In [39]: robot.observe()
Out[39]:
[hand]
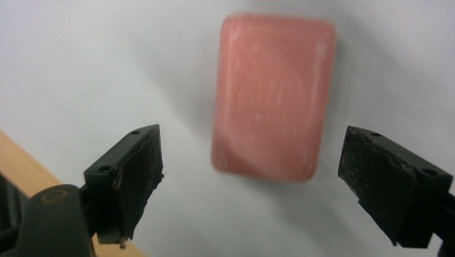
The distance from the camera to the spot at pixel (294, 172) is 11.3 centimeters.
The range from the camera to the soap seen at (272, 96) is 10.7 centimeters.
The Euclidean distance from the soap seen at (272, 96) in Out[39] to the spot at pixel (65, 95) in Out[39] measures 12.9 centimeters.
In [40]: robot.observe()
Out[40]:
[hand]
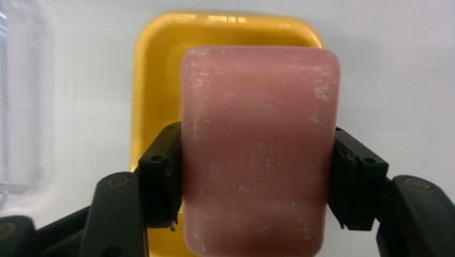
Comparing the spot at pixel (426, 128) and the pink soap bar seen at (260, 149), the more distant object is the spot at pixel (426, 128).
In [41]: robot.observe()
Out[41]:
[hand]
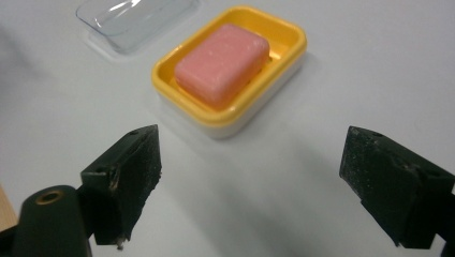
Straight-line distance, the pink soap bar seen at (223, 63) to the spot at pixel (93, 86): 15.3 centimeters.
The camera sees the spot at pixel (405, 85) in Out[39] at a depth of 13.0 centimeters.
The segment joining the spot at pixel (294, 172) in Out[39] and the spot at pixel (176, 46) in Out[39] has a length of 9.6 centimeters.
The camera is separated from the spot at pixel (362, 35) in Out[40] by 14.2 centimeters.
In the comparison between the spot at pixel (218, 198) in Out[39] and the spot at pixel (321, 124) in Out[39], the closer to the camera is the spot at pixel (321, 124) in Out[39].
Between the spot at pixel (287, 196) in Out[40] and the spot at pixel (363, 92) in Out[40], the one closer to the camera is the spot at pixel (287, 196) in Out[40].
